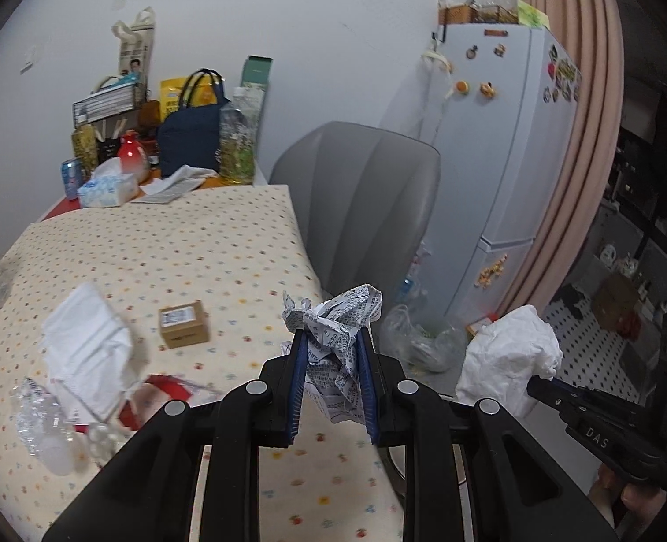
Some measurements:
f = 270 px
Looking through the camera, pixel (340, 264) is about 74 centimeters away.
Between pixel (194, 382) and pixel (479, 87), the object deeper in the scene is pixel (479, 87).
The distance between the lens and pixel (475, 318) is 122 centimeters.
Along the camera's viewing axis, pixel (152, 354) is 22 centimeters out.
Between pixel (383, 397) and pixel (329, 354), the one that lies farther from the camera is pixel (329, 354).
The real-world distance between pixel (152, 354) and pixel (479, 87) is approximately 117 centimeters.
